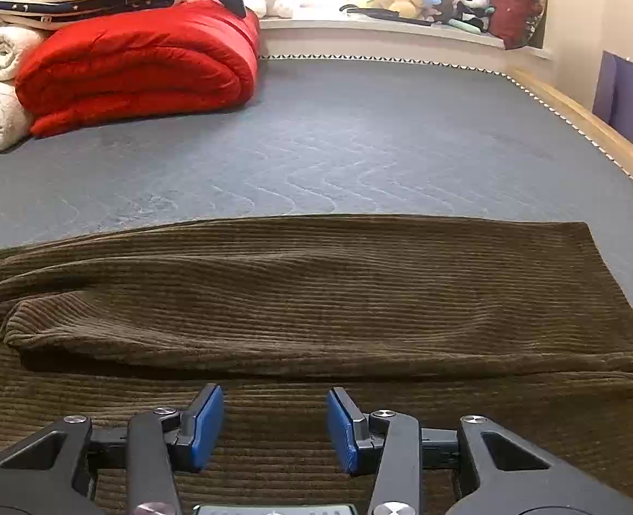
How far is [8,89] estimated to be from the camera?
73.1 cm

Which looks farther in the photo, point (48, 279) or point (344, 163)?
point (344, 163)

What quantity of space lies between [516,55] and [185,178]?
1338 millimetres

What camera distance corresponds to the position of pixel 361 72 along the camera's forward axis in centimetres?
112.1

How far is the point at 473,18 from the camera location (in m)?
1.30

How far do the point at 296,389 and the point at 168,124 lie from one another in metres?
0.70

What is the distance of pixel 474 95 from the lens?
100.1 centimetres

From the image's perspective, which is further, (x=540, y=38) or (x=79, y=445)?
(x=540, y=38)

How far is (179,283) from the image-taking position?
1.168ft

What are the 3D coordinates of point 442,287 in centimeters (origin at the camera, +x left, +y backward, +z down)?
(-12.1, -37.2, 2.7)

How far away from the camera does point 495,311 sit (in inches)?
13.72

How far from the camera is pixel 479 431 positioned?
0.270 ft

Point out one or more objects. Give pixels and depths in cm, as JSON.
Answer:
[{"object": "brown corduroy pants", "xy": [307, 283], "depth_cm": 37.0}, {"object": "grey quilted bed", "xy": [388, 141], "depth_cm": 69.0}]

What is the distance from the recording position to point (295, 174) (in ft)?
1.89

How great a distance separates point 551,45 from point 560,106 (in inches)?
18.49

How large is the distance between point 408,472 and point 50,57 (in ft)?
3.26

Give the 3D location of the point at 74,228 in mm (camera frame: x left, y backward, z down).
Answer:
(327, -478, -48)

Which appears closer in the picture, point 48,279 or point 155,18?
point 48,279
